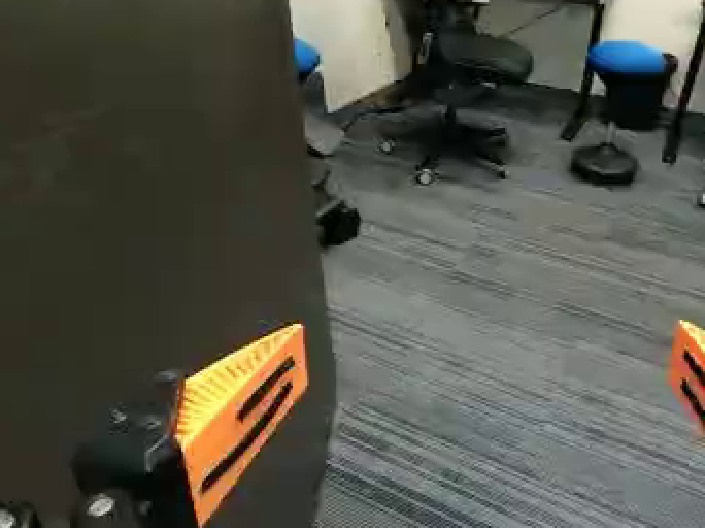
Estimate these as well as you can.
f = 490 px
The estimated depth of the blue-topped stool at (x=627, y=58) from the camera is 170.6 centimetres.
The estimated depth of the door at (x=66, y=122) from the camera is 36.5 centimetres.
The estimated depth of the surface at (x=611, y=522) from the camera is 96.9 centimetres.
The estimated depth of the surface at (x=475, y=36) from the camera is 208.9 centimetres.
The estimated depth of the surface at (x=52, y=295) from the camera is 37.6 centimetres.
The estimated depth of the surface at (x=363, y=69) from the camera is 278.9 centimetres.
